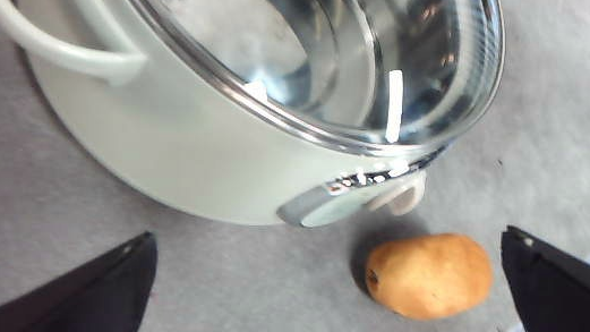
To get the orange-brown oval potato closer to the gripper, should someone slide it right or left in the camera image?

Left.

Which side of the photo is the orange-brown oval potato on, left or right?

Right.

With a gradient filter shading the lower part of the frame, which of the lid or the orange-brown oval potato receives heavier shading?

The orange-brown oval potato.

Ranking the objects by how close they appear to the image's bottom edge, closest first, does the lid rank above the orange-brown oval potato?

No.

